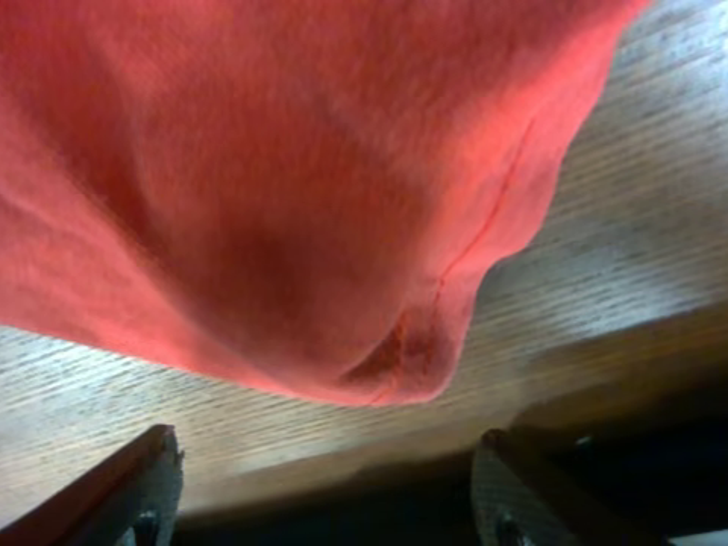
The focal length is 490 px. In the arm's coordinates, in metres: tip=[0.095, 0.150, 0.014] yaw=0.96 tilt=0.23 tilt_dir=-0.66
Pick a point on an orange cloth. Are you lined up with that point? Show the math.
Orange cloth: pixel (214, 187)
Going straight down, the gripper lands at: (326, 386)
Gap right in the image ≈ -0.019 m
Gap up in the image ≈ 0.045 m
Image right, in the arm's axes = (cos(yaw), sin(yaw)) = (cos(0.96), sin(0.96)) = (0.574, 0.819)
Image up, in the arm's axes = (-sin(yaw), cos(yaw)) = (-0.819, 0.574)
Move = gap right · image right + gap up · image up = -0.019 · (0.574, 0.819) + 0.045 · (-0.819, 0.574) = (-0.048, 0.010) m
Target = tip + move = (0.095, 0.150) + (-0.048, 0.010) = (0.047, 0.160) m
Length of the move = √((-0.048)² + 0.010²) = 0.049 m
Lined up (within 0.02 m)? 0.049 ≥ 0.02, so no
